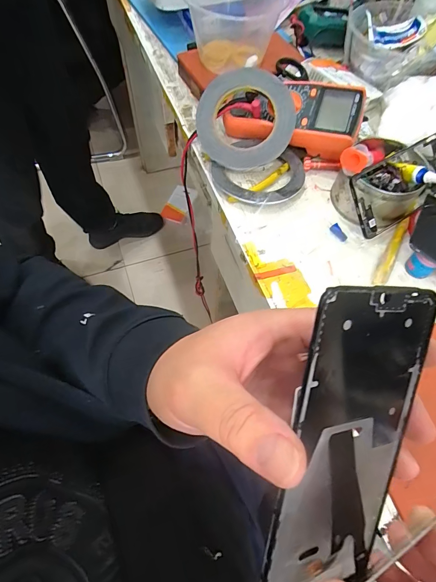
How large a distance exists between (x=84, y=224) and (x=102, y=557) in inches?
47.25

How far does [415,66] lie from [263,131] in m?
0.262

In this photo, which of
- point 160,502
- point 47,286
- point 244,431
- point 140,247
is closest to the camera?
point 244,431

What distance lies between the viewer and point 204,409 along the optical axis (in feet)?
0.491

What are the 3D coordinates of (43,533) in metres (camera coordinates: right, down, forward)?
(-0.106, 0.147, 0.208)

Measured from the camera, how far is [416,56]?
0.498 metres

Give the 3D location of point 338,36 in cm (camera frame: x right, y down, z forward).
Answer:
(22.1, -46.7, 62.6)

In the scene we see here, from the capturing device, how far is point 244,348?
0.592ft

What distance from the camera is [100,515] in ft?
0.783

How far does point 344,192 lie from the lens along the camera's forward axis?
0.415 meters

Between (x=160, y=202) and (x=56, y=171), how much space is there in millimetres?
711

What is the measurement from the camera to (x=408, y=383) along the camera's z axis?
0.165 m

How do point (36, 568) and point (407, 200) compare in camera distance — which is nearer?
point (36, 568)

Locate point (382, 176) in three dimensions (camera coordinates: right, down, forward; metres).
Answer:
(0.204, -0.142, 0.422)

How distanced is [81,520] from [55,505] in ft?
0.068

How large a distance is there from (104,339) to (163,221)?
47.22 inches

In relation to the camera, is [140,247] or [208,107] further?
[140,247]

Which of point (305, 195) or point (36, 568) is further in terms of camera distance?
point (305, 195)

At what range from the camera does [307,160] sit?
460 millimetres

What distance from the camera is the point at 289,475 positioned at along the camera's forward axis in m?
0.123

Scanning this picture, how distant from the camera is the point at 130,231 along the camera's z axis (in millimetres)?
1342

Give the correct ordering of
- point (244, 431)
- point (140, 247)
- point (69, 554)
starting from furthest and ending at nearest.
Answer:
point (140, 247) > point (69, 554) > point (244, 431)

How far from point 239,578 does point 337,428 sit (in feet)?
0.916
